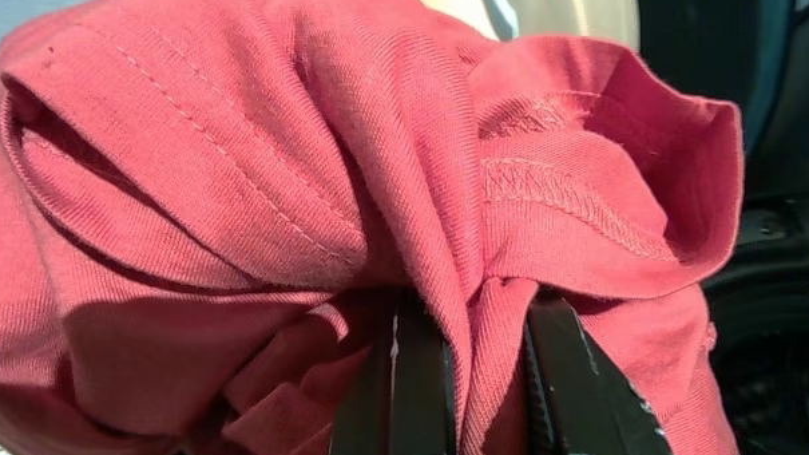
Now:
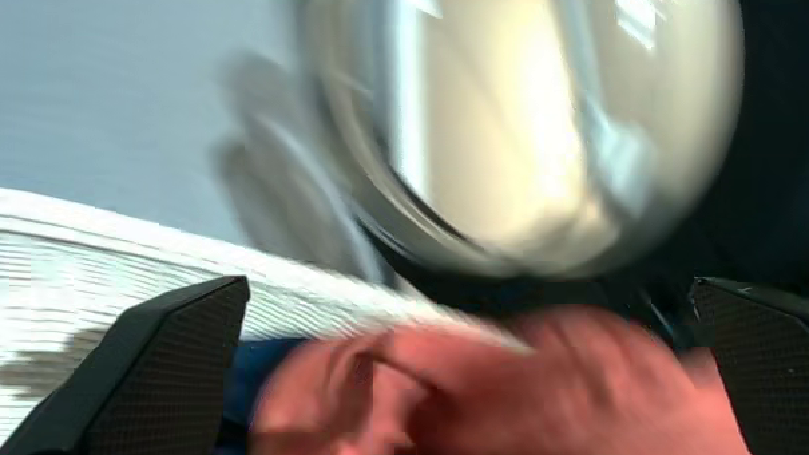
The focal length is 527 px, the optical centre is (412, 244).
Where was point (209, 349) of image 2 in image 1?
on the gripper
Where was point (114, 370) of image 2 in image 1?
on the gripper
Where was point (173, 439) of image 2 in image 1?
on the gripper
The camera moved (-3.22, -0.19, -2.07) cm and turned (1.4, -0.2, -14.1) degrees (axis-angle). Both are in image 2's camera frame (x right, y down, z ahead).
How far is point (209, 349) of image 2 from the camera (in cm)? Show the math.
Same point in image 1: it moves with the camera, so can't triangulate
Depth ≈ 9.5 cm
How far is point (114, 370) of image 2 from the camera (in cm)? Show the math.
Same point in image 1: it moves with the camera, so can't triangulate
Depth ≈ 7.2 cm
